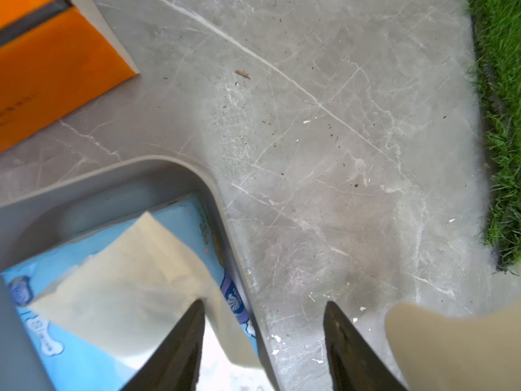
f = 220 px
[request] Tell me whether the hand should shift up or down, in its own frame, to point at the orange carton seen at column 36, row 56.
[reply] up
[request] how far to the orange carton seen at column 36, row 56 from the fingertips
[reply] ~14.2 centimeters
